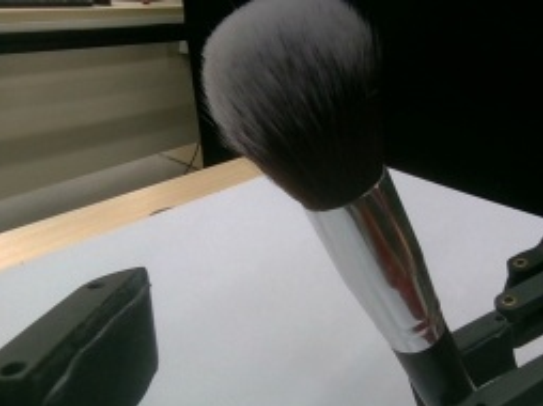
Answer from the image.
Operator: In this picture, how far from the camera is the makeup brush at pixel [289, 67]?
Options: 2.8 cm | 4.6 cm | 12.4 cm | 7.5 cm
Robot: 7.5 cm
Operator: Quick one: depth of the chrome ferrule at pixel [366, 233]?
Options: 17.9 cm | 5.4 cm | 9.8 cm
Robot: 9.8 cm
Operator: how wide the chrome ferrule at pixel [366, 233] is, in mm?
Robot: 18 mm
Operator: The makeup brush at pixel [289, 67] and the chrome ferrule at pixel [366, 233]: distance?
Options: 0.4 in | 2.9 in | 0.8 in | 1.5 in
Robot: 1.5 in
